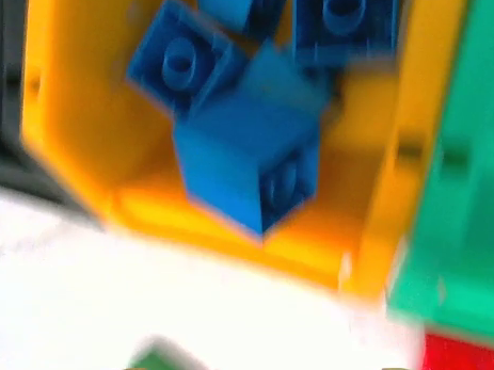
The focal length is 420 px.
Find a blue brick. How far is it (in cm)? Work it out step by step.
Position in the image: (182, 63)
Edges: (146, 33), (219, 91)
Size in pixels = √((219 - 146)² + (91 - 33)²) = 93 px
Real size ≈ 3.4 cm
Depth = focal length · real size / size in pixels = 420 · 3.4 / 93 = 15.4 cm
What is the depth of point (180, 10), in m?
0.14
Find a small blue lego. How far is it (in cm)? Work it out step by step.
Position in the image: (247, 2)
Edges: (200, 7), (283, 7)
Size in pixels = 283 - 200 = 83 px
Real size ≈ 3.1 cm
Depth = focal length · real size / size in pixels = 420 · 3.1 / 83 = 15.7 cm
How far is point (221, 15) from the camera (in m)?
0.15
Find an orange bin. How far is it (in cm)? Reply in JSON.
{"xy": [97, 134], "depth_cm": 15.2}
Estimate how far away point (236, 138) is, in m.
0.13
